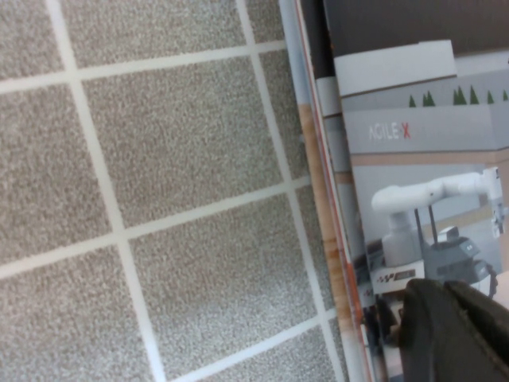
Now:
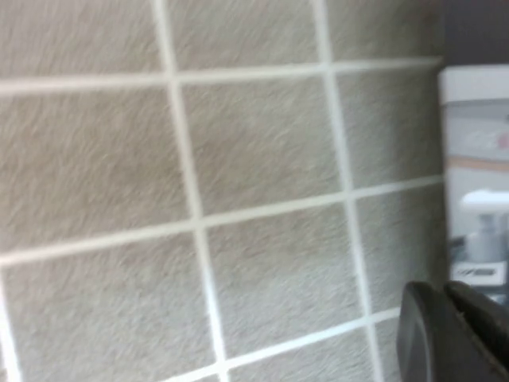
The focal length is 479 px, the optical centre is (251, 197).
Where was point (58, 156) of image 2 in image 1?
out of view
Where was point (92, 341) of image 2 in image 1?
out of view
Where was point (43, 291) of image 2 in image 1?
out of view
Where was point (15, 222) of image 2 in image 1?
out of view
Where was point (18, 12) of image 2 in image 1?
out of view
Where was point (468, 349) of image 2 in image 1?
on the gripper
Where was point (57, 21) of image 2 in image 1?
out of view
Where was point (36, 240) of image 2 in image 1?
out of view
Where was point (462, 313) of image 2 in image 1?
on the gripper
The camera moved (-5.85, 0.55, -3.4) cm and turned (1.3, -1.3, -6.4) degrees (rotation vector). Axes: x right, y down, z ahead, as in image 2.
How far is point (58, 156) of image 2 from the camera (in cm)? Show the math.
In image 1: out of view, so can't triangulate
Depth: about 13.8 cm
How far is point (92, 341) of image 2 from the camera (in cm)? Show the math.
In image 1: out of view, so can't triangulate
Depth: about 13.9 cm
